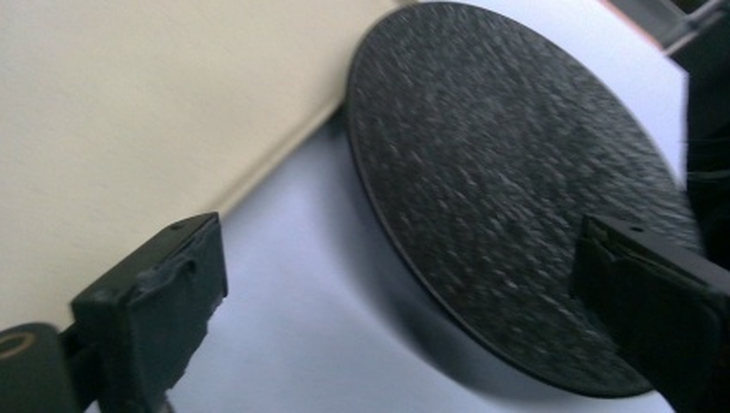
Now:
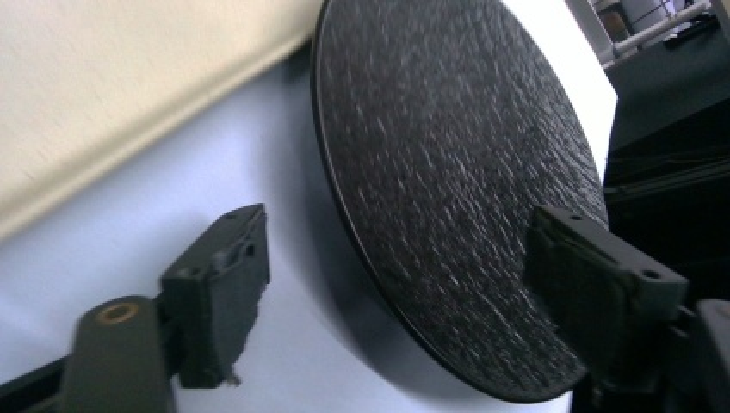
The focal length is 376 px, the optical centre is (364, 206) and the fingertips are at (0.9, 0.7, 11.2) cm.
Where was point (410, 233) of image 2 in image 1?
[458, 245]
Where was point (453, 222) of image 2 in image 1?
[503, 231]
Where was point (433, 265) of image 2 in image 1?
[486, 272]
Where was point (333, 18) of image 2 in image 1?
[357, 79]
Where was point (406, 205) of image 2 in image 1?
[451, 222]
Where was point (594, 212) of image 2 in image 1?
[669, 198]
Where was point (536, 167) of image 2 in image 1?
[589, 165]
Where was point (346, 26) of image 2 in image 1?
[370, 82]
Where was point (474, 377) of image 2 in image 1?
[543, 372]
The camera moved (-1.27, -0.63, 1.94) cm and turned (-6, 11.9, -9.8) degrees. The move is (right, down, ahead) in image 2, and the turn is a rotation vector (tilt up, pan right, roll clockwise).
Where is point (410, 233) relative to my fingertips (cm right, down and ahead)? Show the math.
Same point in image 1: (458, 245)
Lens distortion: small
Without the rotation = (458, 245) rotated by (6, -11.9, 9.8) degrees = (374, 213)
Parallax in x = 374 - 410 = -36 px
Pixels from centre = 374 - 364 = 10 px
Depth = (focal length × move right - pixels from centre × move ahead) / parallax = (376 × (-1.27) - 10 × 1.94) / (-36) = (-477.52 - 19.4) / (-36) = -496.92 / (-36) = 13.8 cm
Right of the camera = (x - centre x) × depth / focal length = (410 - 364) × 13.8 / 376 = 1.7 cm
Down from the camera = (y - centre y) × depth / focal length = (233 - 206) × 13.8 / 376 = 1.0 cm
From the fingertips = (right, down, depth) - fingertips = (1.7, 1.0, 13.8) - (0.9, 0.7, 11.2) = (0.8, 0.3, 2.6) cm
Between the fingers? no
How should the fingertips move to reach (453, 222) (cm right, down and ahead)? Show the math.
Same point in image 1: (503, 231)
Lens distortion: small
Without the rotation = (503, 231) rotated by (6, -11.9, 9.8) degrees = (417, 207)
Parallax in x = 417 - 453 = -36 px
Pixels from centre = 417 - 364 = 53 px
Depth = (focal length × move right - pixels from centre × move ahead) / parallax = (376 × (-1.27) - 53 × 1.94) / (-36) = (-477.52 - 102.82) / (-36) = -580.34 / (-36) = 16.1 cm
Right of the camera = (x - centre x) × depth / focal length = (453 - 364) × 16.1 / 376 = 3.8 cm
Down from the camera = (y - centre y) × depth / focal length = (222 - 206) × 16.1 / 376 = 0.7 cm
From the fingertips = (right, down, depth) - fingertips = (3.8, 0.7, 16.1) - (0.9, 0.7, 11.2) = (2.9, 0.0, 4.9) cm
Between the fingers? no
